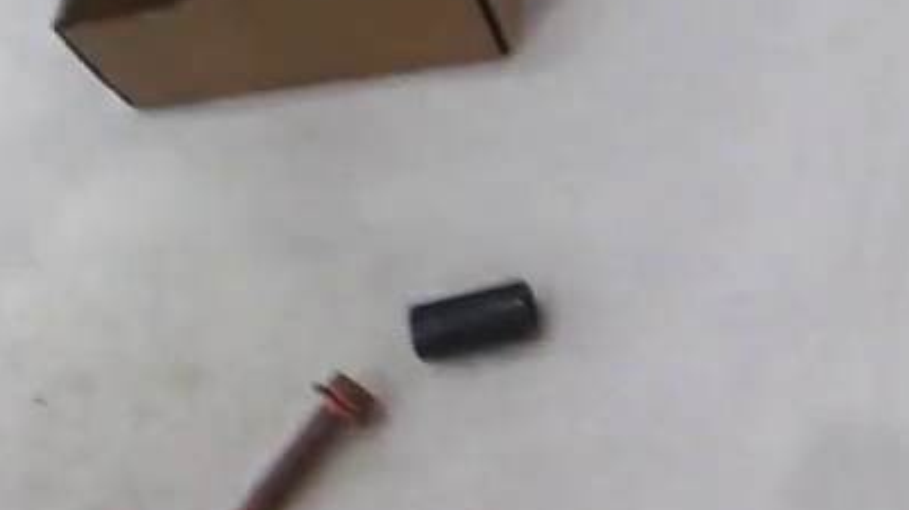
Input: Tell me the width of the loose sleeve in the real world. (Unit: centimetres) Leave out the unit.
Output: 1.9
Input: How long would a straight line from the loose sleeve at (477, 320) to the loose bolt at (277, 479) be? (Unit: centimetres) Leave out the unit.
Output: 7.8
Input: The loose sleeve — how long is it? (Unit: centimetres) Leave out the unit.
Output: 3.9
